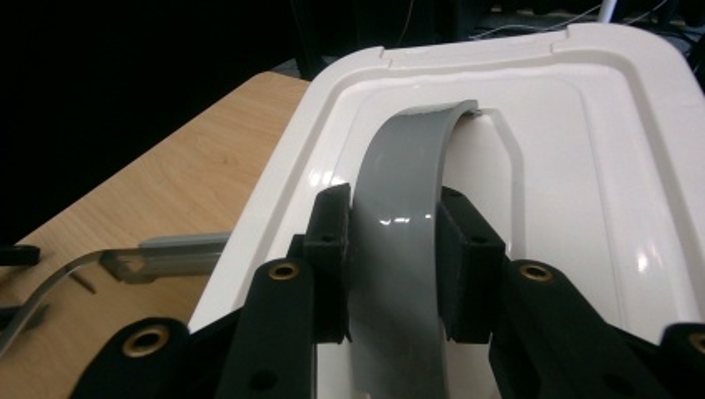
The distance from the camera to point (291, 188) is 165 mm.
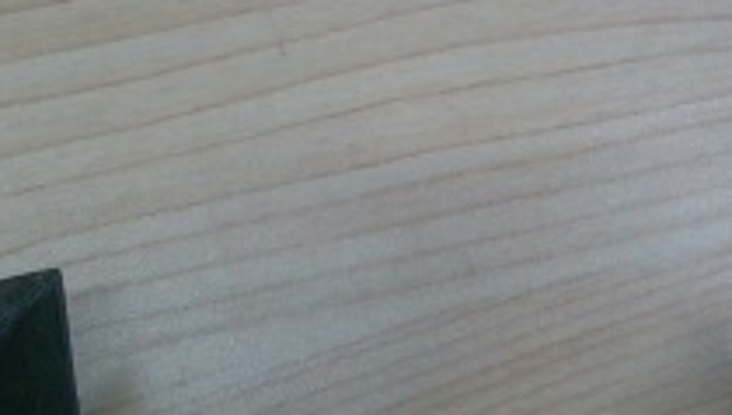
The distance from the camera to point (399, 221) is 112 mm.
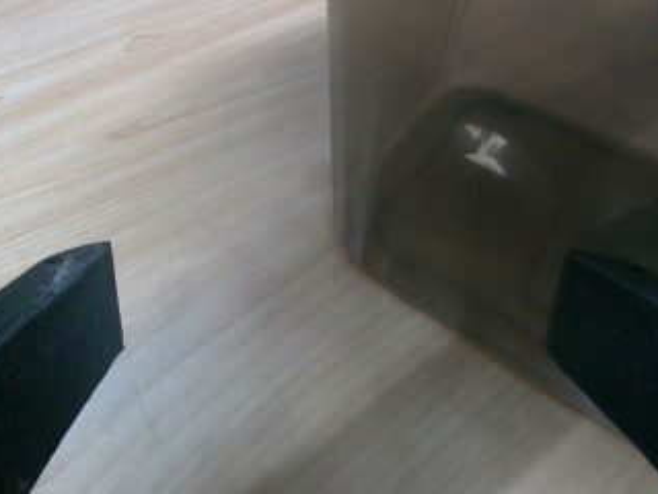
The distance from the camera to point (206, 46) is 227 mm.
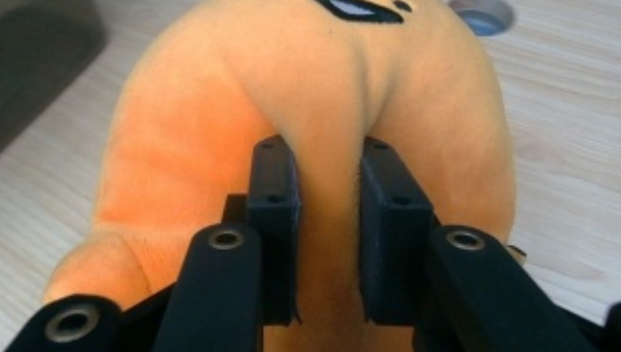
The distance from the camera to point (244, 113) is 105 mm.
